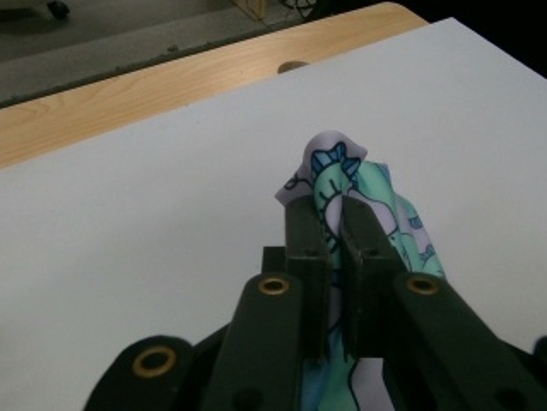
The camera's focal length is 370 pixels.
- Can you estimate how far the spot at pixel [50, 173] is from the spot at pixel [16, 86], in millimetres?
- 1197 millimetres
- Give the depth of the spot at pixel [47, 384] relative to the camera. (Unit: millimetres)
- 207 millimetres
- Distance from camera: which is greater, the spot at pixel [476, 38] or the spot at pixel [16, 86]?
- The spot at pixel [16, 86]
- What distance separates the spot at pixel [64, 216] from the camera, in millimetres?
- 268 millimetres
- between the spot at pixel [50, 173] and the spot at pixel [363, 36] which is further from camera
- The spot at pixel [363, 36]
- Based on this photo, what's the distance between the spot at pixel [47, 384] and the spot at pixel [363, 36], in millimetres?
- 490 millimetres
